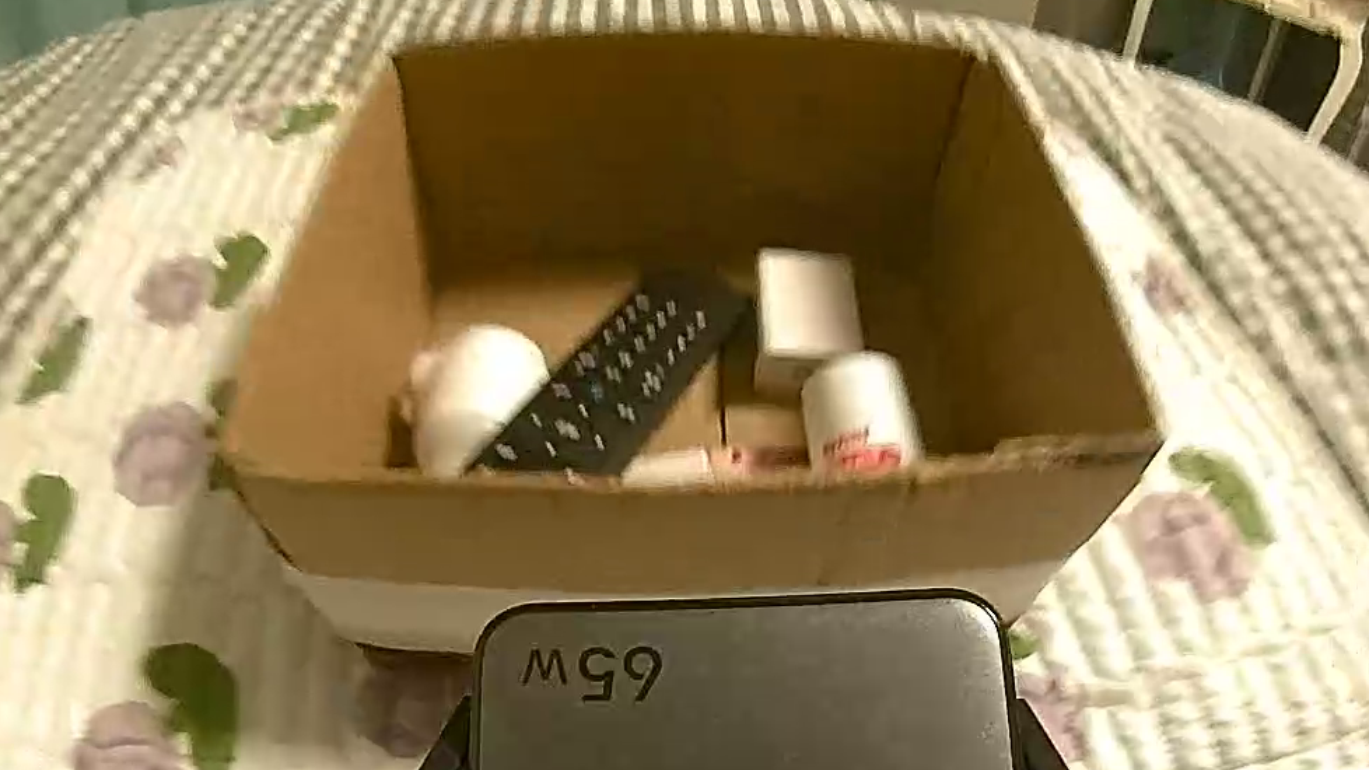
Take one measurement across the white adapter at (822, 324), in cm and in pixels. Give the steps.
True size: about 3.8 cm
Endpoints: (757, 324), (860, 324)
Size in pixels = 860 - 757 = 103 px
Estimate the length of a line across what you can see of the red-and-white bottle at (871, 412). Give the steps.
True size: about 3.4 cm
Endpoints: (803, 425), (909, 405)
Size in pixels = sqrt((909 - 803)^2 + (425 - 405)^2) = 108 px
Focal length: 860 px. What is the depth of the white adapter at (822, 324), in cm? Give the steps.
Depth = focal length * true size / size in pixels = 860 * 3.8 / 103 = 31.7 cm
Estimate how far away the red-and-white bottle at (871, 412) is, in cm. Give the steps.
Depth = focal length * true size / size in pixels = 860 * 3.4 / 108 = 27.1 cm
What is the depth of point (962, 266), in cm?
31.0
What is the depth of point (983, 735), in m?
0.095
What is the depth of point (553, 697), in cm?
9.7
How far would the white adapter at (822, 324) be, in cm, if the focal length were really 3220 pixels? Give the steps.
Depth = focal length * true size / size in pixels = 3220 * 3.8 / 103 = 118.8 cm
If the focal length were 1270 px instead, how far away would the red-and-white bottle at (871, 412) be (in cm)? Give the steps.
Depth = focal length * true size / size in pixels = 1270 * 3.4 / 108 = 40.0 cm
